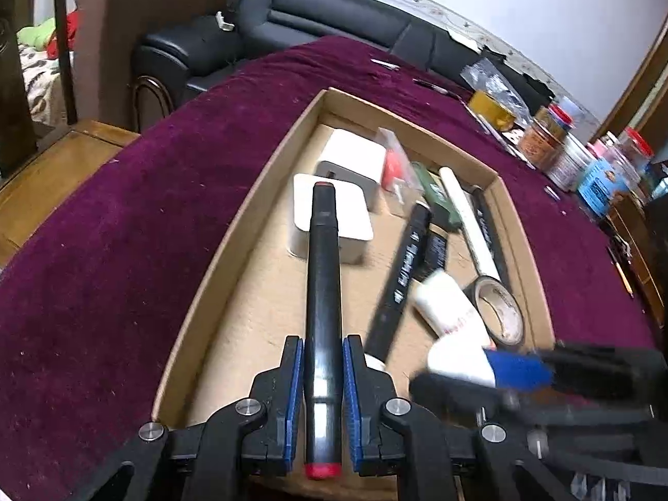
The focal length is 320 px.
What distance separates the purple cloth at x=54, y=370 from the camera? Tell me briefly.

About 101 mm from the camera.

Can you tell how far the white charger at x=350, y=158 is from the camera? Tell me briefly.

Approximately 219 mm.

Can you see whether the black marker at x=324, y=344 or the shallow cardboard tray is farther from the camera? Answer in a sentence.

The shallow cardboard tray sits farther back.

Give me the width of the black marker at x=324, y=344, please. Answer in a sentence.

My estimate is 14 mm.

